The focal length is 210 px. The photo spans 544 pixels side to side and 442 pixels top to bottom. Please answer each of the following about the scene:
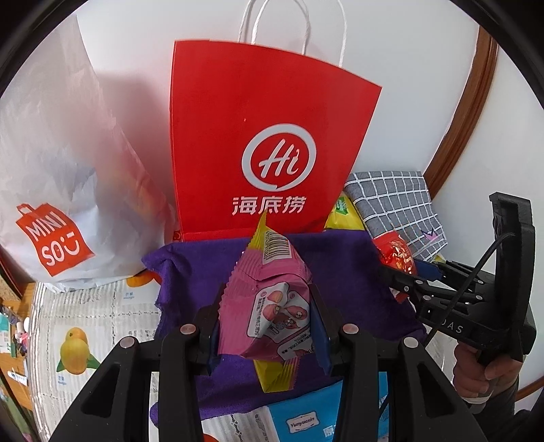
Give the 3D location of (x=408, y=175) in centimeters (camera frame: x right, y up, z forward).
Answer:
(36.8, 15.7, 43.9)

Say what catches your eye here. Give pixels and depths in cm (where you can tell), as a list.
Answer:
- fruit-print sheet (85,326)
- white MINISO bag (57,169)
- red packet (396,255): 17.5 cm
- blue package (306,422)
- purple cloth (203,272): 26.8 cm
- red paper bag (258,135): 18.5 cm

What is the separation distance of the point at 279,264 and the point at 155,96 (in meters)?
0.257

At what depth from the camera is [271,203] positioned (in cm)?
25.9

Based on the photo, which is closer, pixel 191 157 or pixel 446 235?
pixel 191 157

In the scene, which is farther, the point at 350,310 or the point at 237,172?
the point at 350,310

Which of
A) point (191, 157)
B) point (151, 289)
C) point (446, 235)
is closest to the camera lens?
point (191, 157)

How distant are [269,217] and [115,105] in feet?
0.862

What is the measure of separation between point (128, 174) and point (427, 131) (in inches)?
25.15

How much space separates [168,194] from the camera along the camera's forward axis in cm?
30.2

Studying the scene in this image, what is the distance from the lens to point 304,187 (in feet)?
0.828

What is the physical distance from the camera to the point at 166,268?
0.230 m

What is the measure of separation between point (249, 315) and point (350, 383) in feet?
0.161

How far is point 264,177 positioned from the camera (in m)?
0.226

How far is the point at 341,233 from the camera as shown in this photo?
0.338m

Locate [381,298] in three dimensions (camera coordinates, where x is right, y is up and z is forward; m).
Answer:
(0.182, -0.099, 0.288)

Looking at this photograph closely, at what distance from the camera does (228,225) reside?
10.49 inches

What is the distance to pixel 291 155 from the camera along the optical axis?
212mm
